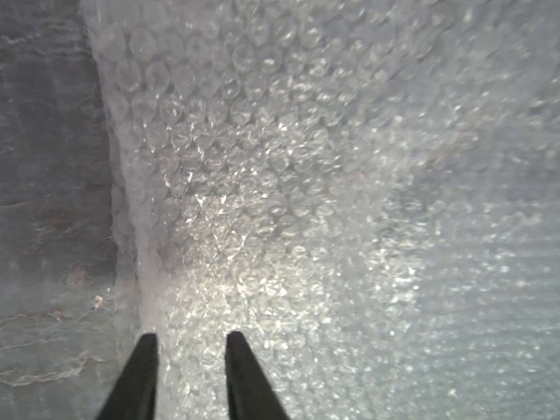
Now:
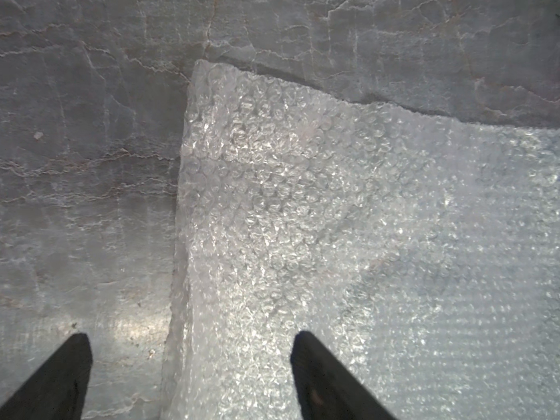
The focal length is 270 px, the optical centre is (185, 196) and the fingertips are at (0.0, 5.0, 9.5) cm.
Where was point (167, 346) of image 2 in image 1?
[118, 291]
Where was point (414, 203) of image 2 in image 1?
[516, 42]
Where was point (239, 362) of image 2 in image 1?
[227, 309]
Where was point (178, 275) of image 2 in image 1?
[120, 186]
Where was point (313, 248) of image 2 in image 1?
[337, 132]
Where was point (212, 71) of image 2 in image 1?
out of view
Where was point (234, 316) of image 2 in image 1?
[214, 244]
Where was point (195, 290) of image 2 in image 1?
[144, 202]
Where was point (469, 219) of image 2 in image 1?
out of view
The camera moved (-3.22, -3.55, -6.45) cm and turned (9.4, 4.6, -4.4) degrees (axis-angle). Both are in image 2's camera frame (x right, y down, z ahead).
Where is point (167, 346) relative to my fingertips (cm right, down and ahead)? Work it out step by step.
Same point in image 1: (118, 291)
Lens distortion: small
Corrected for the turn = (118, 291) rotated by (-9.4, -4.6, 4.4) degrees = (79, 341)
Disparity in x = 79 - 167 = -88 px
Pixels from centre = 79 - 185 = -106 px
Depth = (focal length * move right - pixels from centre * move ahead) / disparity = (270 * (-3.22) - (-106) * (-6.45)) / (-88) = (-869.4 - 683.7) / (-88) = -1553.1 / (-88) = 17.6 cm
Right of the camera: about -1.2 cm
Down from the camera: about 9.2 cm
From the fingertips = (right, down, depth) - fingertips = (-1.2, 9.2, 17.6) - (0.0, 5.0, 9.5) = (-1.2, 4.2, 8.1) cm
Between the fingers? no
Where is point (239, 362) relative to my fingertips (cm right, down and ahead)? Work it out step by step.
Same point in image 1: (227, 309)
Lens distortion: small
Corrected for the turn = (227, 309) rotated by (-9.4, -4.6, 4.4) degrees = (196, 367)
Disparity in x = 196 - 239 = -43 px
Pixels from centre = 196 - 185 = 11 px
Depth = (focal length * move right - pixels from centre * move ahead) / disparity = (270 * (-3.22) - 11 * (-6.45)) / (-43) = (-869.4 - (-70.95)) / (-43) = -798.45 / (-43) = 18.6 cm
Right of the camera: about 3.7 cm
Down from the camera: about 10.8 cm
From the fingertips = (right, down, depth) - fingertips = (3.7, 10.8, 18.6) - (0.0, 5.0, 9.5) = (3.7, 5.8, 9.1) cm
Between the fingers? no
